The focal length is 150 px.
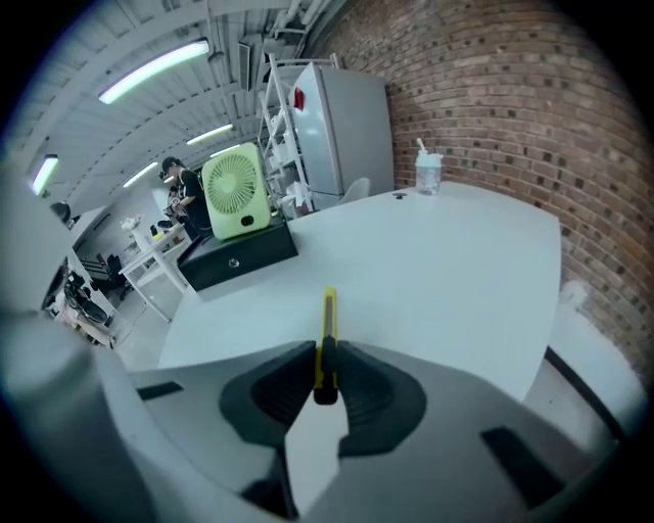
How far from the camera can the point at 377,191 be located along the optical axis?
1108 millimetres

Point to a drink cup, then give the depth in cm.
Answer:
[428, 171], 44.9 cm

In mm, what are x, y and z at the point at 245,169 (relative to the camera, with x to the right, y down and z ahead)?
(-152, -178, 241)

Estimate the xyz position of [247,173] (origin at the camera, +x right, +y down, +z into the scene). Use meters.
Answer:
(-0.148, -0.170, 0.244)

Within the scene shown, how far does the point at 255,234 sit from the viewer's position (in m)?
0.267

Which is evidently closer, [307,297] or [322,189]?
[307,297]

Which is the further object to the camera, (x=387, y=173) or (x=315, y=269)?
(x=387, y=173)

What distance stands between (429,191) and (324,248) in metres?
0.493

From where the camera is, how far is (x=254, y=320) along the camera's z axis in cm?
19.9

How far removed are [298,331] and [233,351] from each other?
90 mm

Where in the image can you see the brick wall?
(492,103)

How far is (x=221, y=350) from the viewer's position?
0.164m

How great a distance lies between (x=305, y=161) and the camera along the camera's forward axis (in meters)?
1.187

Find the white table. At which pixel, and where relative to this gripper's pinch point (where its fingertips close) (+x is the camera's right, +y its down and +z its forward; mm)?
(450, 267), offset (198, -49, 97)

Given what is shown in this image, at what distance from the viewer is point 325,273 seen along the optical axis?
253 millimetres

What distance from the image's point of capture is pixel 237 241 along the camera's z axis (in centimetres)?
26.1

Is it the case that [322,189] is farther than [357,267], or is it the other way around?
[322,189]

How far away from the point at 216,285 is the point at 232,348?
176mm

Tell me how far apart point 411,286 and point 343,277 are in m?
0.099

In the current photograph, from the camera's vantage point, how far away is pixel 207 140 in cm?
308.0

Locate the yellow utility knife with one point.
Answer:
(328, 325)
